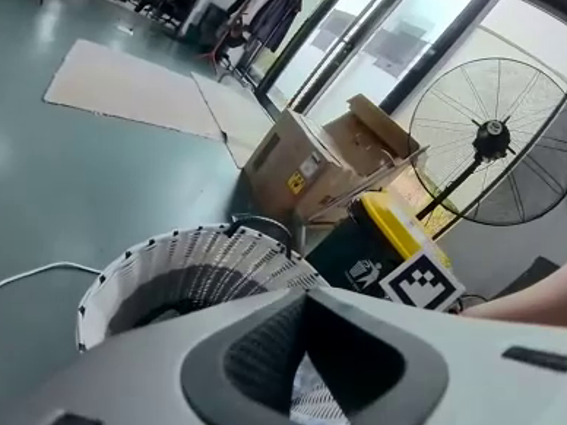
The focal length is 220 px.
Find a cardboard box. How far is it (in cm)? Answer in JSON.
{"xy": [304, 164], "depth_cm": 101.1}
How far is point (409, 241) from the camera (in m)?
0.58
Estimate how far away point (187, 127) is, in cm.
127.0
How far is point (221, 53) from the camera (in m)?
2.94
